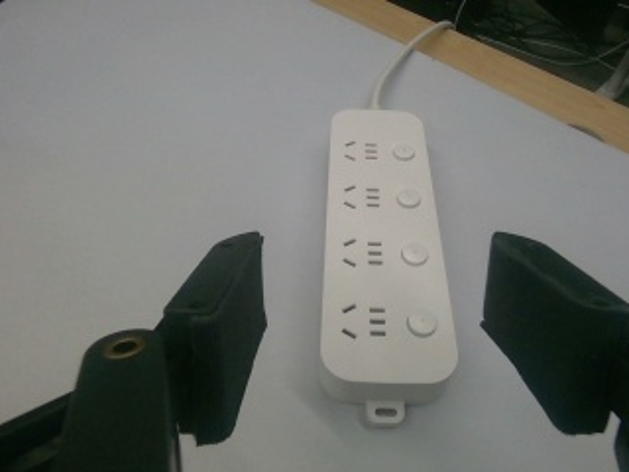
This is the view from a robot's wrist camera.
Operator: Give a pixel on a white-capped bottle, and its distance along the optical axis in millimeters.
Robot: I can't find the white-capped bottle in this picture.
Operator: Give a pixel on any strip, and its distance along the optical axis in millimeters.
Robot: (390, 258), 236 mm
